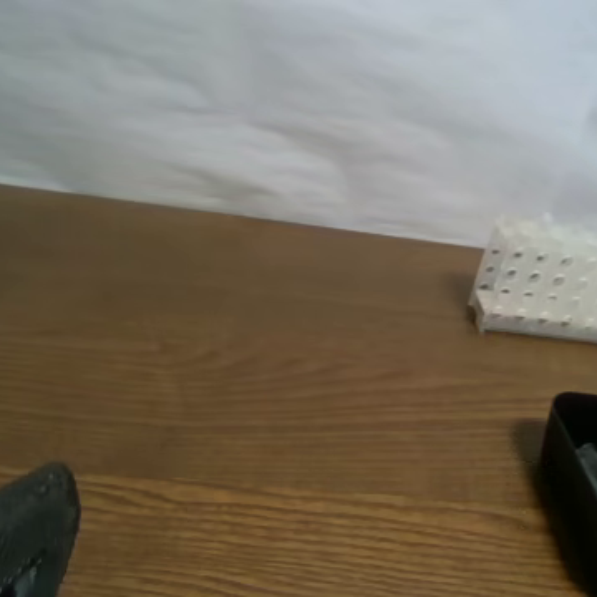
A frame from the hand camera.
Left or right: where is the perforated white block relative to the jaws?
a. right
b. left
a.

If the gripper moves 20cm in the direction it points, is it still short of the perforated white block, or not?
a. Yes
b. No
a.

